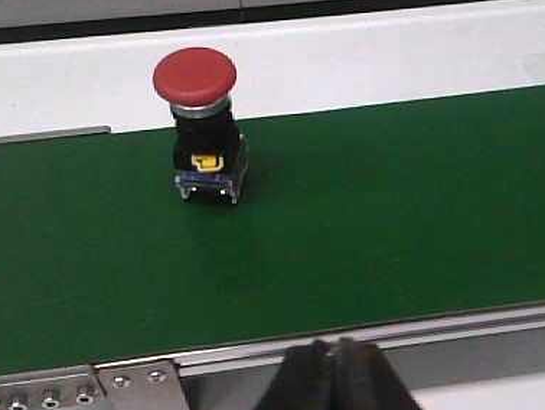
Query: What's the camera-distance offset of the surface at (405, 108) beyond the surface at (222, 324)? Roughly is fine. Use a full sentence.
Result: The offset in depth of the surface at (405, 108) relative to the surface at (222, 324) is 4 inches.
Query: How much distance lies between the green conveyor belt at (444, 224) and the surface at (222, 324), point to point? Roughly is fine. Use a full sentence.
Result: The straight-line distance between the green conveyor belt at (444, 224) and the surface at (222, 324) is 5 inches.
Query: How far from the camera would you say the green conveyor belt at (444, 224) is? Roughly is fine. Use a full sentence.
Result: In this image, the depth of the green conveyor belt at (444, 224) is roughly 14 inches.
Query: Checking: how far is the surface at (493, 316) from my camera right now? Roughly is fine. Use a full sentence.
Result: In this image, the depth of the surface at (493, 316) is roughly 13 inches.
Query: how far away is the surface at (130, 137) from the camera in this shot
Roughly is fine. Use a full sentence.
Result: The depth of the surface at (130, 137) is 16 inches.
